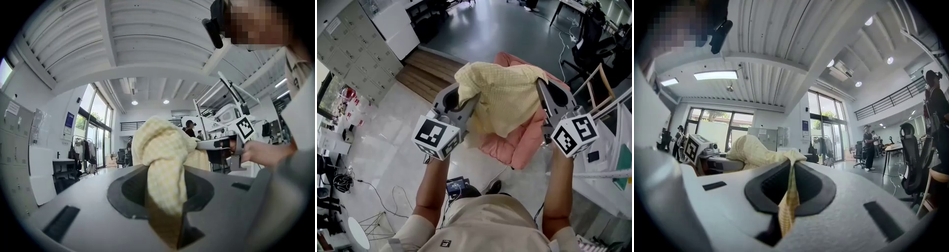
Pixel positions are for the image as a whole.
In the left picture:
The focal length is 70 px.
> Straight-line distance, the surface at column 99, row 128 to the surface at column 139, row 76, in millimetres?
~4204 millimetres
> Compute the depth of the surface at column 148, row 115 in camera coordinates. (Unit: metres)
That's 7.362 metres.
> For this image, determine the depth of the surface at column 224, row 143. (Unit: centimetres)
The depth is 16.7 centimetres.
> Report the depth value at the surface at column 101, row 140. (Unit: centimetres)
That's 384.7 centimetres.
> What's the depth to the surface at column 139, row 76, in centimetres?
Looks like 127.7 centimetres.
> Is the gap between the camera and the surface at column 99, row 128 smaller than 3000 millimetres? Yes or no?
No
